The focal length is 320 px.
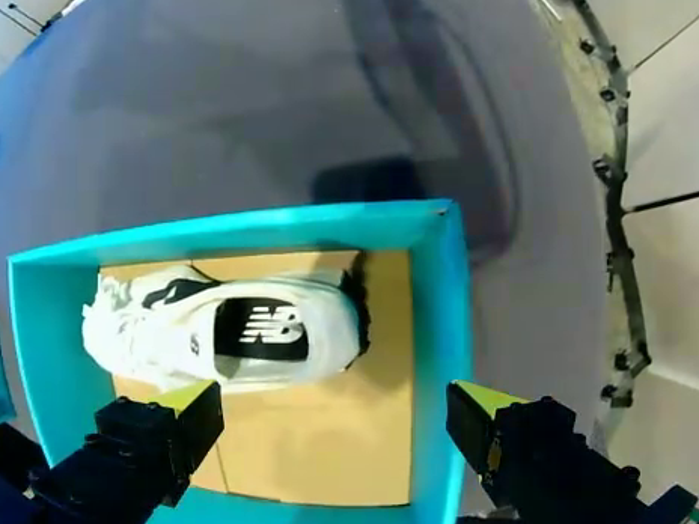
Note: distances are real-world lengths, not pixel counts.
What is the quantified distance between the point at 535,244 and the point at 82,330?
50.1 centimetres

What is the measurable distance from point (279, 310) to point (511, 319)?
0.219 m

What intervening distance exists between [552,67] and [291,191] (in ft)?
1.199

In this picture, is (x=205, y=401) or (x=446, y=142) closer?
(x=205, y=401)

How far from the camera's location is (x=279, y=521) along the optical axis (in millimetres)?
250

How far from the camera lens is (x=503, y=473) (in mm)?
65

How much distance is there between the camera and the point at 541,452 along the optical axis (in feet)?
0.191

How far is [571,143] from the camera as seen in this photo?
0.285m

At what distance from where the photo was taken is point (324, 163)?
296mm

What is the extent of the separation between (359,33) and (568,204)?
302mm

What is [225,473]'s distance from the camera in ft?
0.934

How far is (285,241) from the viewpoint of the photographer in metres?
0.213

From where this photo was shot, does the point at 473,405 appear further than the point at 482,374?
No

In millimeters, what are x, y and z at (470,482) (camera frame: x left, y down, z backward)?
(-139, 246, -276)

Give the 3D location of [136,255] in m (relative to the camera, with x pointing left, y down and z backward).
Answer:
(0.176, -0.006, -0.221)

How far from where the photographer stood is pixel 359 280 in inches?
11.29

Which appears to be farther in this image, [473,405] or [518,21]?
[518,21]
